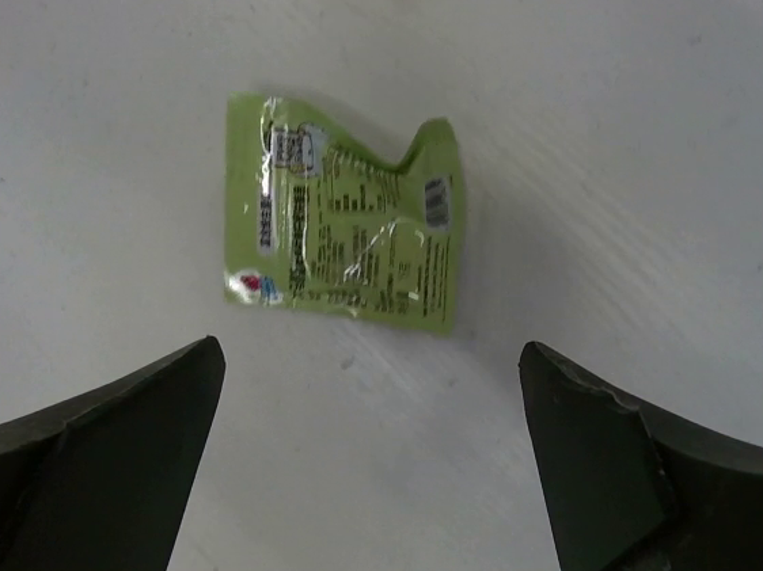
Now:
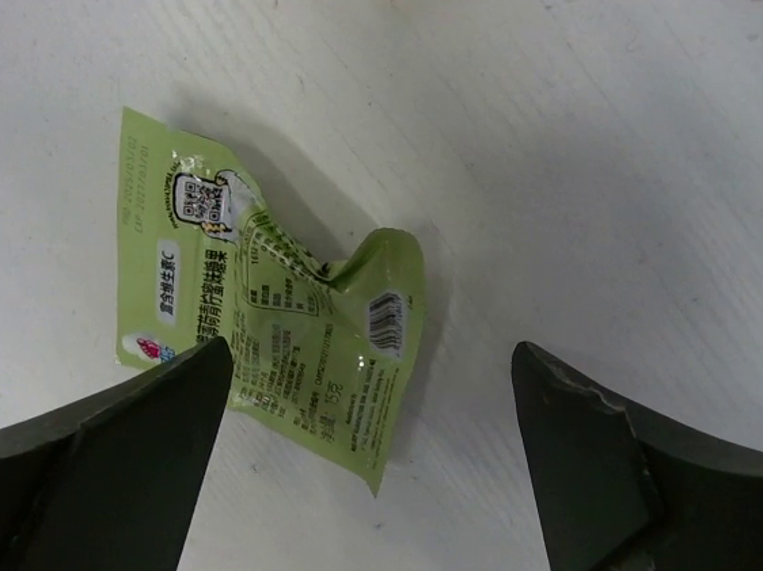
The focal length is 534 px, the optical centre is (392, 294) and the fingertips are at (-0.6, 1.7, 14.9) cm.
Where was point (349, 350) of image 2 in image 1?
[412, 232]
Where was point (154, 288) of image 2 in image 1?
[254, 228]
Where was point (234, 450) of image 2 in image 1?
[327, 353]
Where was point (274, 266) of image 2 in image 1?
[352, 175]
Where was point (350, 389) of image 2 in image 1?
[416, 264]
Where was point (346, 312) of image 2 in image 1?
[409, 196]
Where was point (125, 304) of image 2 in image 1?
[231, 249]
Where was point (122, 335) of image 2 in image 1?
[229, 276]
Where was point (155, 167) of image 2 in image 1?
[253, 131]
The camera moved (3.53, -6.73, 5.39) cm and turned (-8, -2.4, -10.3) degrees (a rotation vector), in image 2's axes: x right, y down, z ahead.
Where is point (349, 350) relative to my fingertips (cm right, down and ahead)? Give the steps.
In image 1: (412, 232)
Lens distortion: small
Without the rotation = (412, 232) rotated by (8, 2.4, 10.3) degrees = (453, 162)
Shift in y = 162 - 350 = -188 px
Pixels from centre = 162 - 294 = -132 px
Depth = (focal length * move down - pixels from centre * move ahead) / shift = (534 * (-6.73) - (-132) * 5.39) / (-188) = (-3593.82 - (-711.48)) / (-188) = -2882.34 / (-188) = 15.3 cm
Right of the camera = (x - centre x) * depth / focal length = (349 - 392) * 15.3 / 534 = -1.2 cm
Down from the camera = (y - centre y) * depth / focal length = (350 - 294) * 15.3 / 534 = 1.6 cm
From the fingertips = (right, down, depth) - fingertips = (-1.2, 1.6, 15.3) - (-0.6, 1.7, 14.9) = (-0.6, -0.1, 0.4) cm
Between the fingers? yes
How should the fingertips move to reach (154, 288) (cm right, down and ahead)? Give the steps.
In image 1: (254, 228)
Lens distortion: small
Without the rotation = (254, 228) rotated by (8, 2.4, 10.3) degrees = (295, 129)
Shift in y = 129 - 288 = -159 px
Pixels from centre = 129 - 294 = -165 px
Depth = (focal length * move down - pixels from centre * move ahead) / shift = (534 * (-6.73) - (-165) * 5.39) / (-159) = (-3593.82 - (-889.35)) / (-159) = -2704.47 / (-159) = 17.0 cm
Right of the camera = (x - centre x) * depth / focal length = (154 - 392) * 17.0 / 534 = -7.6 cm
Down from the camera = (y - centre y) * depth / focal length = (288 - 294) * 17.0 / 534 = -0.2 cm
From the fingertips = (right, down, depth) - fingertips = (-7.6, -0.2, 17.0) - (-0.6, 1.7, 14.9) = (-7.0, -1.9, 2.1) cm
Between the fingers? no
